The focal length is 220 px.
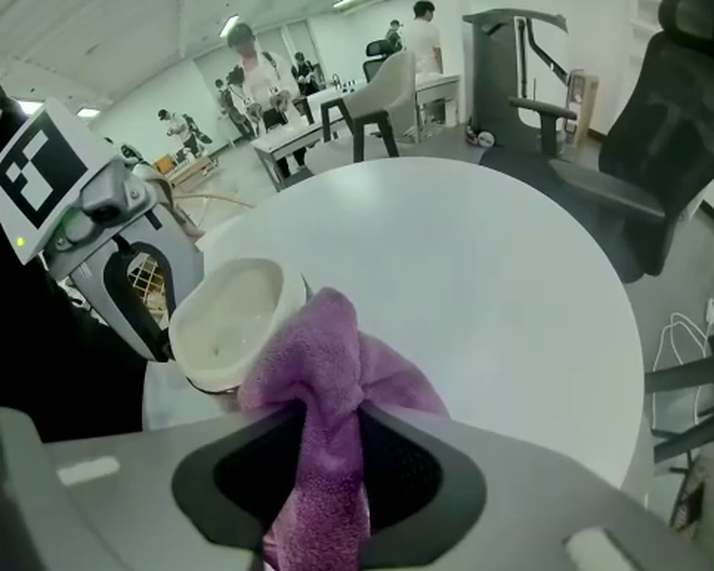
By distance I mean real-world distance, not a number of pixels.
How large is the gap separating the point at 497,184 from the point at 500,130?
6.292ft

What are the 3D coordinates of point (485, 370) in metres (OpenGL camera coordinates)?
(0.087, -0.056, -0.135)

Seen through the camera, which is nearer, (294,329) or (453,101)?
(294,329)

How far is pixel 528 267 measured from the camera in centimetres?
16.8

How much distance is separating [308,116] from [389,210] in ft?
5.009

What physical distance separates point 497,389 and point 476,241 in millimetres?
130

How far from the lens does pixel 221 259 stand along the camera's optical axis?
28.2 centimetres

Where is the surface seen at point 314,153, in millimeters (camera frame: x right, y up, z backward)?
(-208, 679, -1038)

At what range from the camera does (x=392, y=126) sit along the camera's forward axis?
0.709 metres

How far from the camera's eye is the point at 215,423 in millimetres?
67

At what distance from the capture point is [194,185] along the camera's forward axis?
3.671 meters

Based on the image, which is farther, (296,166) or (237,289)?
(296,166)

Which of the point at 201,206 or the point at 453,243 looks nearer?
the point at 453,243

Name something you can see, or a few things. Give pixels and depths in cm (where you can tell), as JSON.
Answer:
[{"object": "black office chair", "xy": [689, 86]}, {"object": "cloth", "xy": [327, 426], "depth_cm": 9.4}]

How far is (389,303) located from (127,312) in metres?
0.212

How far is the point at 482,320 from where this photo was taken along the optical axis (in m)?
0.155

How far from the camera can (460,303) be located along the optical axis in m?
0.168

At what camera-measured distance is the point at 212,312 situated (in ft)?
0.470
